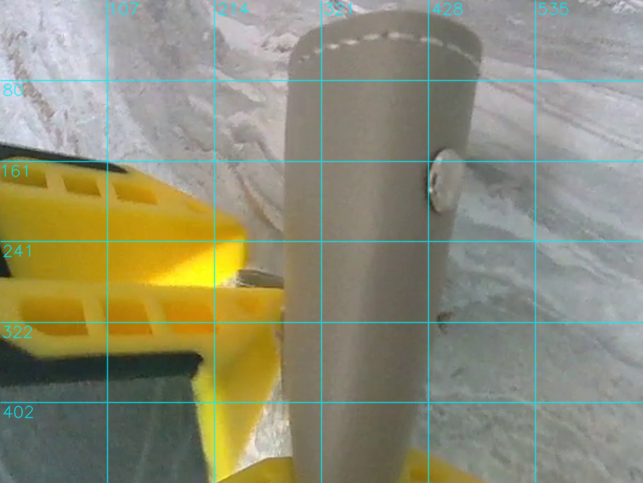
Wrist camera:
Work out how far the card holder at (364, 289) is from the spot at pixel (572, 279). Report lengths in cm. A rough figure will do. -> 6 cm
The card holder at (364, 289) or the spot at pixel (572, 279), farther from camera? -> the spot at pixel (572, 279)
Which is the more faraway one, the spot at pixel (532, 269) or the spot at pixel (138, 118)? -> the spot at pixel (138, 118)
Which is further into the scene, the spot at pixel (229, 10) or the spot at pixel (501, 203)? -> the spot at pixel (229, 10)
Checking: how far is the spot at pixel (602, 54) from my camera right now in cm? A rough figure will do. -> 10 cm
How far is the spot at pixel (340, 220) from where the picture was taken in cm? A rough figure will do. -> 6 cm
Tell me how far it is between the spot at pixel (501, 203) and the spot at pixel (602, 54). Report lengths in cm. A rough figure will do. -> 3 cm
